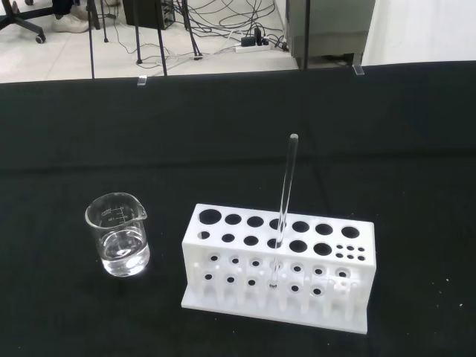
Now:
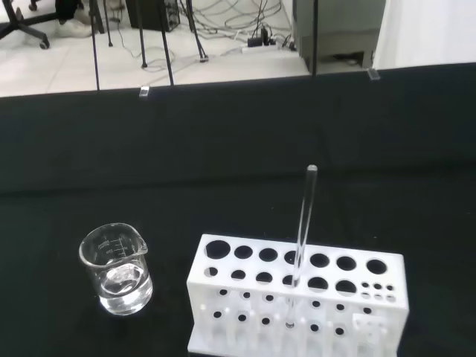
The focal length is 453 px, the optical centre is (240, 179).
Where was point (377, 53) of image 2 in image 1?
[365, 53]
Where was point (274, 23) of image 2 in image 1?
[267, 23]
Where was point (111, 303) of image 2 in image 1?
[112, 266]
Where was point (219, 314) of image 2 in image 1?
[209, 276]
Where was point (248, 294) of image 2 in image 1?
[236, 260]
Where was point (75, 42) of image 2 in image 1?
[71, 37]
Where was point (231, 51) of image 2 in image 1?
[225, 50]
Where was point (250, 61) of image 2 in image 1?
[243, 60]
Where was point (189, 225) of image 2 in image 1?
[183, 201]
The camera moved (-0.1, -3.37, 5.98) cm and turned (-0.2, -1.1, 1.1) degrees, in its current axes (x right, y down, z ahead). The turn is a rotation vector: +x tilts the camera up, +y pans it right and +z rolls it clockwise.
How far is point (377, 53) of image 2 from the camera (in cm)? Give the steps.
Same point in image 1: (365, 53)
Lens distortion: small
With the camera's turn undone = (365, 53) rotated by (0.2, 1.1, -1.1) degrees = (372, 48)
Parallax in x = 372 − 377 = -5 px, too small to triangulate
Depth by eye ≈ 179.4 cm
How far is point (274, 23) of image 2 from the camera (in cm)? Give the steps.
Same point in image 1: (267, 23)
Lens distortion: small
With the camera's turn undone = (267, 23) rotated by (0.2, 1.1, -1.1) degrees = (273, 20)
Parallax in y = 20 − 23 = -3 px, too small to triangulate
Depth by eye ≈ 295.9 cm
